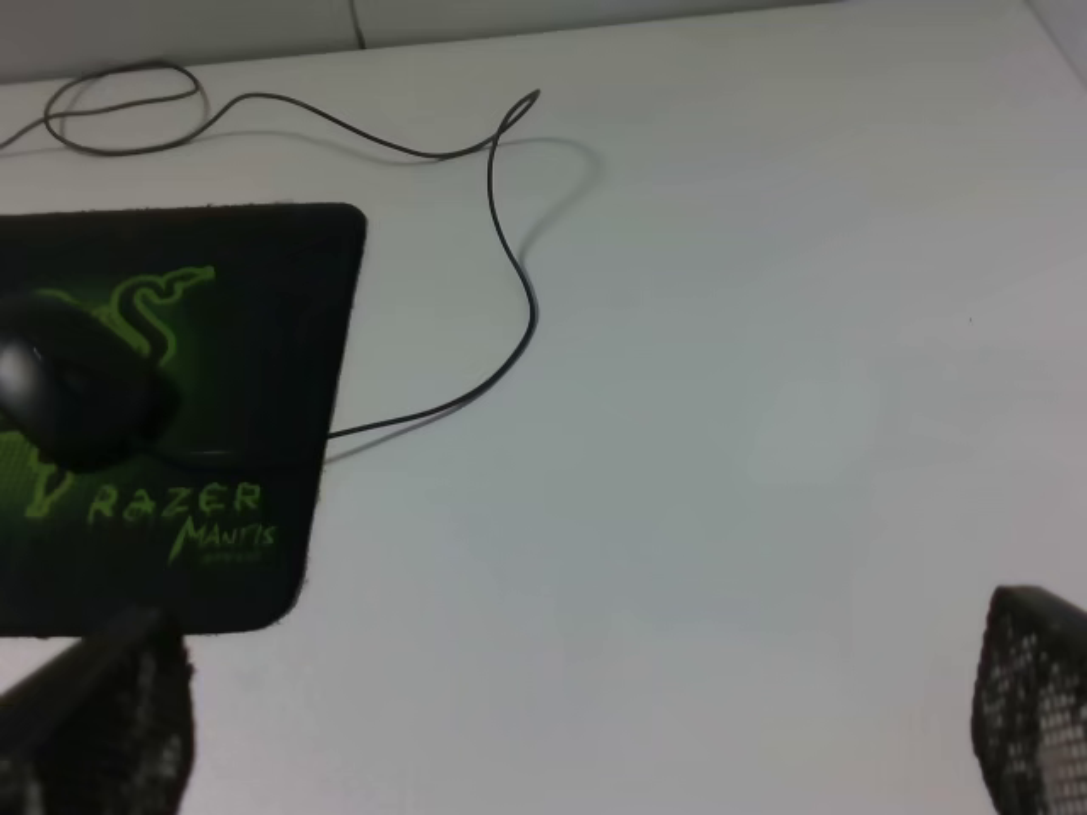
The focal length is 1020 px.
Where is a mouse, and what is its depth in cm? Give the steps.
Location: (80, 391)
Edges: (31, 441), (102, 325)
Size in pixels = √((102 - 31)² + (441 - 325)²) = 136 px
Real size ≈ 6.1 cm
Depth = focal length × real size / size in pixels = 1020 × 6.1 / 136 = 45.8 cm
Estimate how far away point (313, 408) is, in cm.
46.7
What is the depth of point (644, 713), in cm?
36.9
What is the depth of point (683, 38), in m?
0.628
